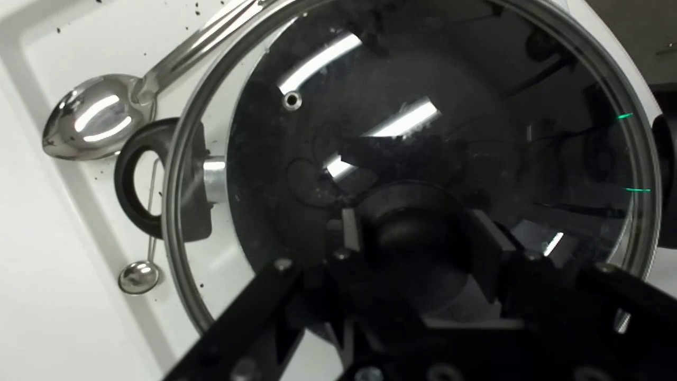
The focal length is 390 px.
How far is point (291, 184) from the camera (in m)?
0.220
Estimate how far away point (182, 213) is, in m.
0.218
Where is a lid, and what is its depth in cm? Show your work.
Pixel: (461, 97)
Edges: (166, 173), (644, 115)
Size in the image = sqrt((644 - 166)^2 + (173 - 115)^2) = 482 px
True size ≈ 25.2 cm
Depth = focal length * true size / size in the image = 390 * 25.2 / 482 = 20.4 cm
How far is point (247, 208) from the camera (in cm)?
22.3
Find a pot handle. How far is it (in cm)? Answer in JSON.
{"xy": [151, 139], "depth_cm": 24.4}
